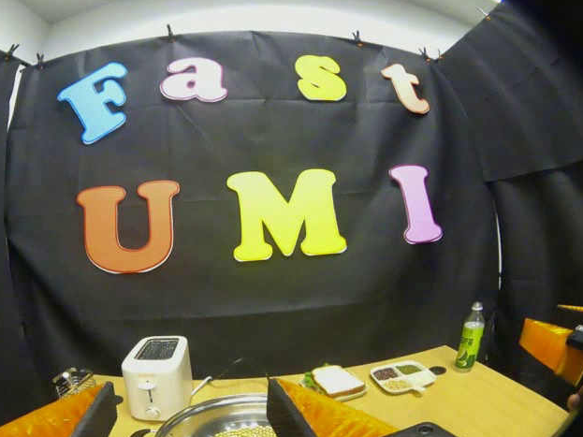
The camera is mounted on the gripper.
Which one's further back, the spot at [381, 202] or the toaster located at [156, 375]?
Between the spot at [381, 202] and the toaster located at [156, 375], the one lying at greater depth is the spot at [381, 202].

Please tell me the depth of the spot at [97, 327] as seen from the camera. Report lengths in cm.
The range from the camera to the spot at [97, 327] is 63.5 centimetres.

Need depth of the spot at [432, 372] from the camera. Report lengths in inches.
The spot at [432, 372] appears at a camera distance of 23.4 inches.

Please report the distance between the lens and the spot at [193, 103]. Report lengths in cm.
Seen from the camera, the spot at [193, 103] lies at a depth of 87.2 centimetres.

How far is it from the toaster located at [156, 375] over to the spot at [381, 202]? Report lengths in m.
The Euclidean distance from the toaster located at [156, 375] to the spot at [381, 202] measures 0.816 metres.

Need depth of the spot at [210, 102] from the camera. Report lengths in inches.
Looking through the camera, the spot at [210, 102] is about 34.9 inches away.

